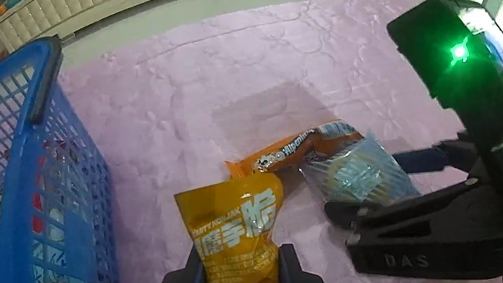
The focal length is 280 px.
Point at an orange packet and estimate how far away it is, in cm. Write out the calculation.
Location: (328, 139)
Edges: (289, 136), (299, 163)
Size in pixels = √((299 − 289)² + (163 − 136)²) = 29 px
Real size ≈ 2.1 cm
Depth = focal length × real size ÷ size in pixels = 280 × 2.1 ÷ 29 = 20.3 cm
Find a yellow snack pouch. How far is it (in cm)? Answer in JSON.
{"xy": [228, 220], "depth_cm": 10.1}
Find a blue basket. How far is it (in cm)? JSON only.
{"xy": [7, 228], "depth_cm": 6.9}
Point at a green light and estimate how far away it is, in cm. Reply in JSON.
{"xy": [460, 52], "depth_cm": 5.9}
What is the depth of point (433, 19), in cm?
6.2
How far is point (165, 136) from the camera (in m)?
0.235
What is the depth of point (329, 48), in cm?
27.8
